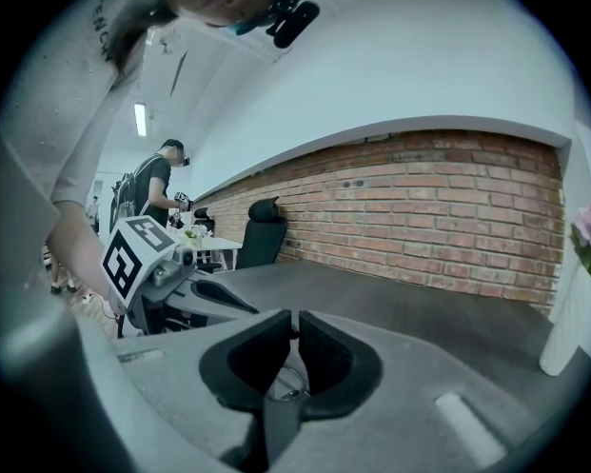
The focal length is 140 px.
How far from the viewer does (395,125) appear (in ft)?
1.499

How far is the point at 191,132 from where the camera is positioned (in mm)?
2334

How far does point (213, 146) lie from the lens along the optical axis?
1968 mm

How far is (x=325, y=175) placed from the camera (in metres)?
0.812

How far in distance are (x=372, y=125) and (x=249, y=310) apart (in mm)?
788

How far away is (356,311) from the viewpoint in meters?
0.332

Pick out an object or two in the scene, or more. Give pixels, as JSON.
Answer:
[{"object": "brick wall", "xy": [447, 204]}]

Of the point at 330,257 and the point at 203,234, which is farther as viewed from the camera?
the point at 203,234

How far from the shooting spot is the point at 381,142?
0.590m

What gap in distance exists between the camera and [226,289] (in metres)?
0.182

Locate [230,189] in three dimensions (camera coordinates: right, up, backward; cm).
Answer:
(-82.0, 59.4, -169.2)

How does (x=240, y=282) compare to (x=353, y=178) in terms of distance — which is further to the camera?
(x=353, y=178)

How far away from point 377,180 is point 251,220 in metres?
0.941

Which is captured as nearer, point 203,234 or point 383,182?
point 383,182

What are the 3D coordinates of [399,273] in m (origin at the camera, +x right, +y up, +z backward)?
(0.466, -0.166, -0.552)

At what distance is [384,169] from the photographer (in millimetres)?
592

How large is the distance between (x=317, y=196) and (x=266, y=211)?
0.347m

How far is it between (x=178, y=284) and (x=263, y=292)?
1.019 feet
